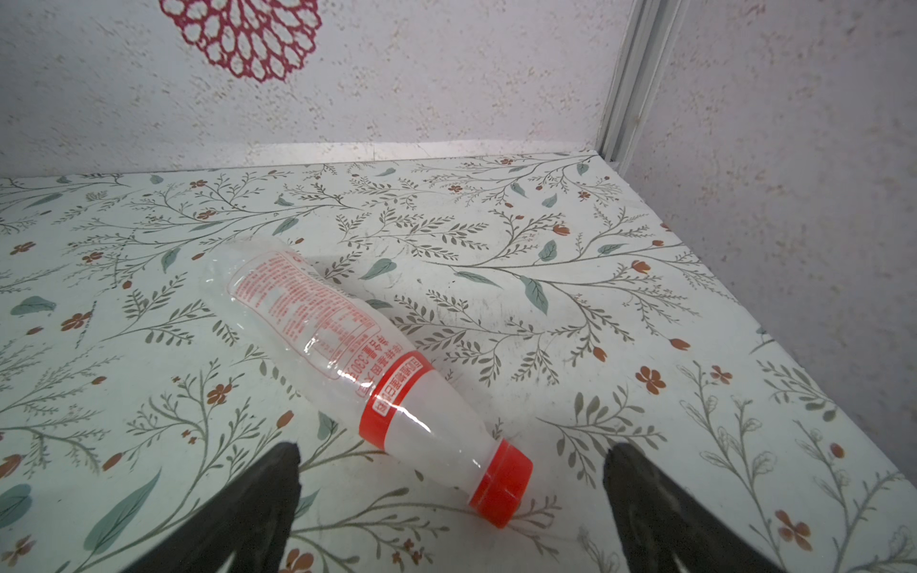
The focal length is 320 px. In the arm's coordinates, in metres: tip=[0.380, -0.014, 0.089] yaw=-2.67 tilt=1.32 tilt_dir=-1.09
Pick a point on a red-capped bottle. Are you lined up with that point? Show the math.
Red-capped bottle: at (387, 377)
Going straight down, the gripper lands at: (459, 540)
Offset right in the image ~ -0.033 m
Offset up in the image ~ 0.047 m
Image right, in the arm's axes = (cos(yaw), sin(yaw)) = (cos(-2.67), sin(-2.67)) = (-0.891, -0.454)
Image up, in the arm's axes = (-sin(yaw), cos(yaw)) = (0.454, -0.891)
Move = offset right * image right + offset up * image up = -0.033 * (-0.891, -0.454) + 0.047 * (0.454, -0.891) = (0.051, -0.027) m
New position = tip + move = (0.380, -0.014) + (0.051, -0.027) = (0.431, -0.041) m
Distance to move = sqrt(0.051**2 + (-0.027)**2) = 0.058 m
Lined up (within 0.02 m)? 0.058 >= 0.02, so no
